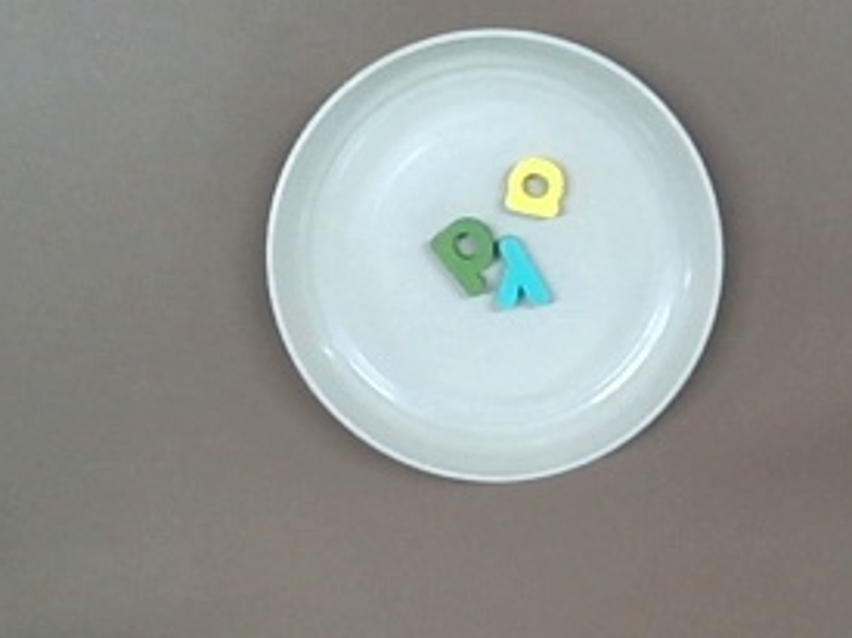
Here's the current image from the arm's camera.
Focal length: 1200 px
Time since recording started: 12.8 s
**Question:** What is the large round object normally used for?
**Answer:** It is normally used for serving or holding food.

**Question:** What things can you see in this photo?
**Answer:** There is a round plate holding three small colourful letter-shaped pieces, on a plain brownish surface.

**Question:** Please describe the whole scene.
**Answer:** A pale round plate with a raised rim sits on a plain grey-brown surface, seen from above. Near its middle are three small letter-shaped pieces in yellow, green and light blue. The green and blue pieces are right next to each other, while the yellow one sits a little apart.

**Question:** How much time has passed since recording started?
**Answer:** 12.8 seconds

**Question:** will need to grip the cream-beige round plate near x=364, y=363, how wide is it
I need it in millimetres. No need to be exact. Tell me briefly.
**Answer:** Maybe 200 mm.

